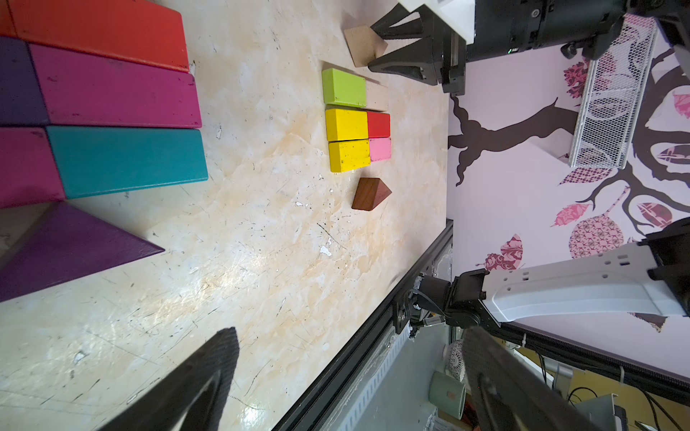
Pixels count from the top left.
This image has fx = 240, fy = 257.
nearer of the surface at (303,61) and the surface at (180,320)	the surface at (180,320)
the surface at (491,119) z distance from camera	63.7 centimetres
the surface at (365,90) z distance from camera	28.3 centimetres
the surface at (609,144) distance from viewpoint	52.2 centimetres
